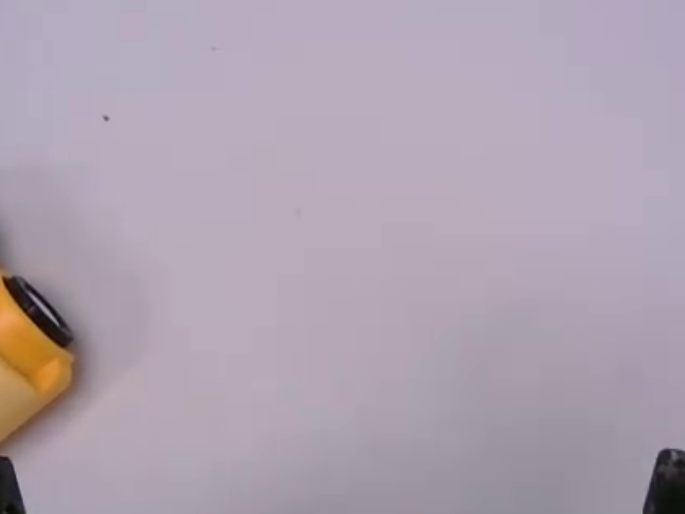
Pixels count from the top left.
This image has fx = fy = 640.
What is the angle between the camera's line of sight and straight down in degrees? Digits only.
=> 20
